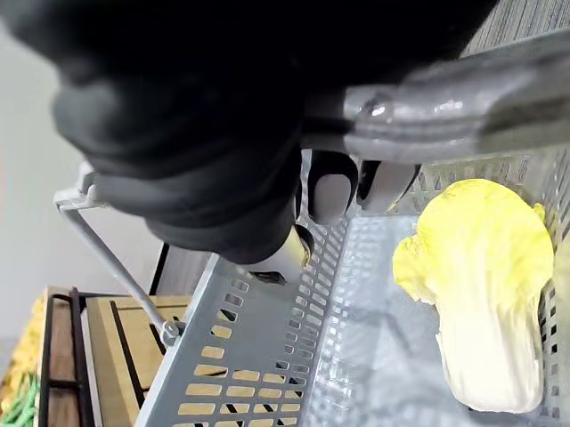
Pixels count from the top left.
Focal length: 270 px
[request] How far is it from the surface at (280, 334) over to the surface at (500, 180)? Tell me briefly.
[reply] Around 22.3cm, point to point.
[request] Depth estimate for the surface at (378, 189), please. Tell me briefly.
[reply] The depth is 9.2cm.
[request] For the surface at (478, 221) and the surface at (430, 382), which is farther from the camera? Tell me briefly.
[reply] The surface at (430, 382) is more distant.
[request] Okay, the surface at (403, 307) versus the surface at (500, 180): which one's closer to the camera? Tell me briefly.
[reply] The nearer one is the surface at (500, 180).
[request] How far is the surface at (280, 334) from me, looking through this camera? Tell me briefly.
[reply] About 25.0cm from the camera.
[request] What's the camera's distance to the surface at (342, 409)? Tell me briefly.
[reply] 27.0cm or so.
